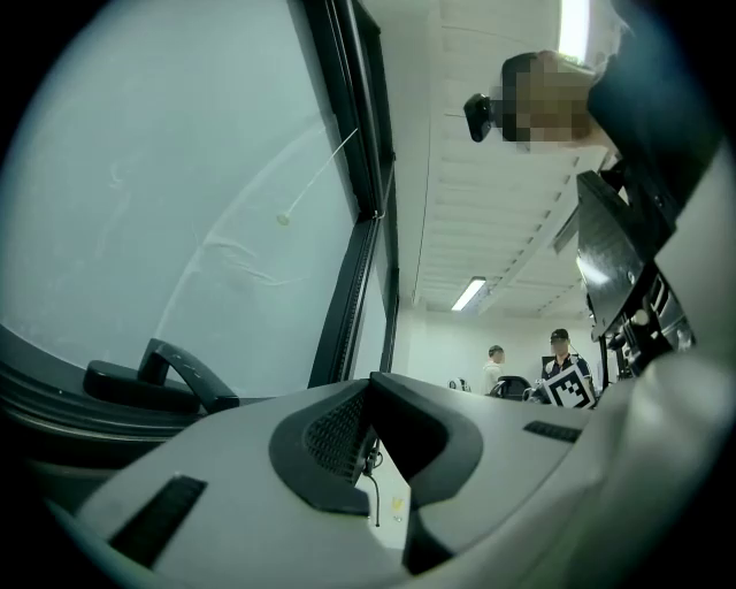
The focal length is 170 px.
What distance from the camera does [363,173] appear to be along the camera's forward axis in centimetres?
55.6

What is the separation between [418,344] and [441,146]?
2.964 meters

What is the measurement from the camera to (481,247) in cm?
222.2

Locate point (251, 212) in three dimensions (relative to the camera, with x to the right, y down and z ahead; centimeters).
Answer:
(-18.3, -12.6, 22.3)

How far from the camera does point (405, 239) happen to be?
2174 mm

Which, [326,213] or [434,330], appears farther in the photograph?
[434,330]

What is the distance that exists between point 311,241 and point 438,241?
221.5 cm

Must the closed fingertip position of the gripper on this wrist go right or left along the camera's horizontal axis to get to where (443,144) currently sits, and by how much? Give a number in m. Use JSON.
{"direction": "right", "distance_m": 0.623}

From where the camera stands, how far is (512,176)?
1.278 meters

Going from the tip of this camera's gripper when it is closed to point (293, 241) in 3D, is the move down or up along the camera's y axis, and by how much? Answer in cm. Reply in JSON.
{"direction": "up", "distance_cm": 16.4}

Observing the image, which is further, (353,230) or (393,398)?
(353,230)

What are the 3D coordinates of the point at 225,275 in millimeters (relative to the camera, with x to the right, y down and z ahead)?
(-196, -25, 196)

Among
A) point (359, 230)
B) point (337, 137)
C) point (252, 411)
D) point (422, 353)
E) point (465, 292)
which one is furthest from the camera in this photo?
point (422, 353)

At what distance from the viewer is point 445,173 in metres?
1.434

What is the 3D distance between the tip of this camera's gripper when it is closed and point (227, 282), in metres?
0.233

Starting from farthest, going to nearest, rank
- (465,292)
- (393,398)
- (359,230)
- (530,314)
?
(530,314)
(465,292)
(359,230)
(393,398)

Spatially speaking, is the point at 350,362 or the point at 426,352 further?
the point at 426,352

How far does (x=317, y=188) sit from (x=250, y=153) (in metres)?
0.222

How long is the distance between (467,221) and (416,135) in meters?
1.207

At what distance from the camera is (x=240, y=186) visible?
0.195m

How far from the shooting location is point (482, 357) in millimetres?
3060

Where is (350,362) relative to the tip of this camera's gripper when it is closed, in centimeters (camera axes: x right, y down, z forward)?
(-6.3, 14.1, 35.5)

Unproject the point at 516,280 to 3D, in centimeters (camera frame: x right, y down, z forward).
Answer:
(271.9, -25.3, 264.2)

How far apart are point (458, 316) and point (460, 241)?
1.892 m

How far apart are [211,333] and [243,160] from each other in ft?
0.819

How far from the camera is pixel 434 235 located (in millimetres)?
2163

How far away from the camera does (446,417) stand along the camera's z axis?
0.059 metres
